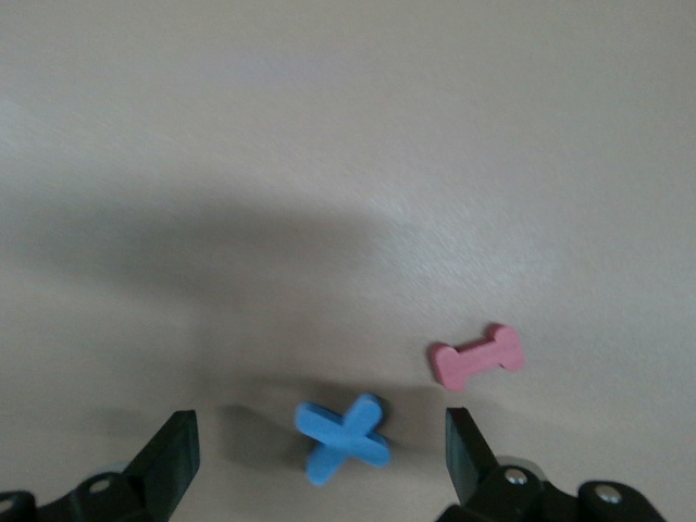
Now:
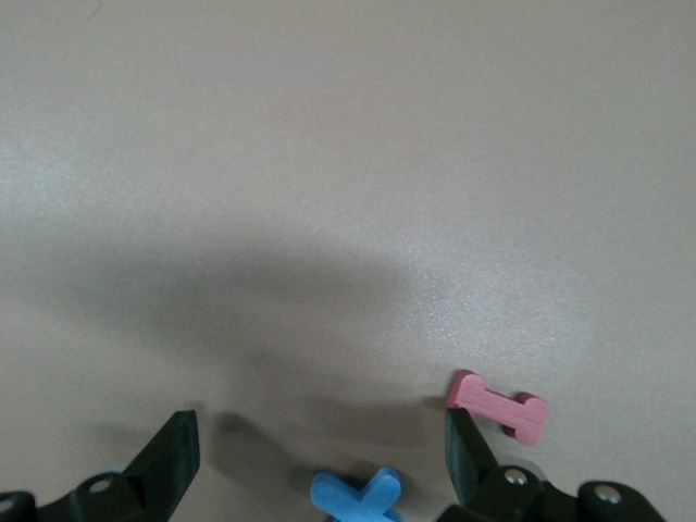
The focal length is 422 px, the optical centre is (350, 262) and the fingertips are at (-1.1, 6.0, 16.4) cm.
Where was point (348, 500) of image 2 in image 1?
[332, 425]
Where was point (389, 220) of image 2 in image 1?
[363, 156]
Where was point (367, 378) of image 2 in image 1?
[347, 315]
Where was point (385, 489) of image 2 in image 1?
[366, 413]
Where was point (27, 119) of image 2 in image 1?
out of view
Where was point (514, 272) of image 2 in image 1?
[486, 203]
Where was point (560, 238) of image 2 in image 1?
[530, 169]
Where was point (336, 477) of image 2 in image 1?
[320, 407]
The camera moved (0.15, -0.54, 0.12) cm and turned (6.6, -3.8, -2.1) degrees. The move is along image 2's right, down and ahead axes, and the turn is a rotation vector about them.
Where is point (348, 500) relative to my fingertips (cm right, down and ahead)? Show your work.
Same point in image 1: (332, 425)
Lens distortion: small, but the point shifts too little to triangulate reliably
Depth by eye ≈ 14.5 cm
Right of the camera = (x − centre x) × depth ÷ focal length = (348 − 350) × 14.5 ÷ 422 = -0.1 cm
Down from the camera = (y − centre y) × depth ÷ focal length = (500 − 262) × 14.5 ÷ 422 = 8.2 cm
Offset = (right, down, depth) − fingertips = (-0.1, 8.2, 14.5) − (-1.1, 6.0, 16.4) = (1.0, 2.2, -1.9) cm
Between the fingers? no
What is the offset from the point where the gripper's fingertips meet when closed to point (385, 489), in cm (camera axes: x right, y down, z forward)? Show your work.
Same point in image 1: (366, 413)
Lens distortion: small
Corrected for the turn = (366, 413) rotated by (-6.6, 3.8, 2.1) degrees = (389, 472)
Disparity in y = 472 − 489 = -17 px
Pixels from centre = 472 − 262 = 210 px
Depth = (focal length × move down − pixels from centre × move ahead) ÷ disparity = (422 × (-0.54) − 210 × 0.12) ÷ (-17) = (-227.88 − 25.2) ÷ (-17) = -253.08 ÷ (-17) = 14.9 cm
Right of the camera = (x − centre x) × depth ÷ focal length = (385 − 350) × 14.9 ÷ 422 = 1.2 cm
Down from the camera = (y − centre y) × depth ÷ focal length = (489 − 262) × 14.9 ÷ 422 = 8.0 cm
Offset = (right, down, depth) − fingertips = (1.2, 8.0, 14.9) − (-1.1, 6.0, 16.4) = (2.3, 2.0, -1.5) cm
Between the fingers? no
